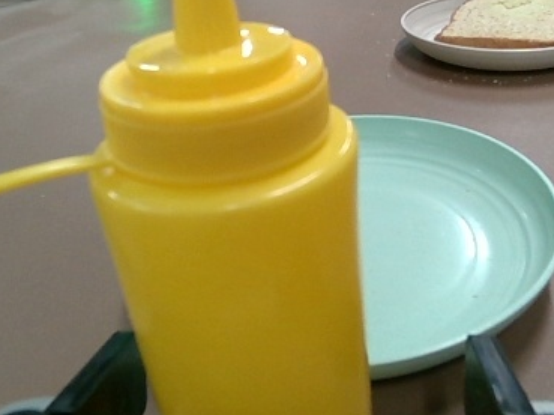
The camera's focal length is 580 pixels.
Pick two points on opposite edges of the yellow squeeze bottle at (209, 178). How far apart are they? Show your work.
True size: about 4.3 cm
Endpoints: (92, 185), (356, 171)
Apparent size = sqrt((356 - 92)^2 + (185 - 171)^2) = 264 px
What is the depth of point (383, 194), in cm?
32.5
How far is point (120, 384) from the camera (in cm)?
13.5
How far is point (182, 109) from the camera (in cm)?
8.2
